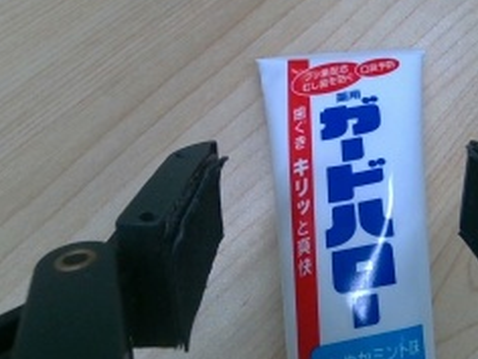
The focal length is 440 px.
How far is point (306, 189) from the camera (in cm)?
13.5
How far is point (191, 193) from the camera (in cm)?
8.2
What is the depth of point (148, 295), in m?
0.072
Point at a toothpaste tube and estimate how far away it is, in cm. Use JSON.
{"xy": [341, 96], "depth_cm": 15.0}
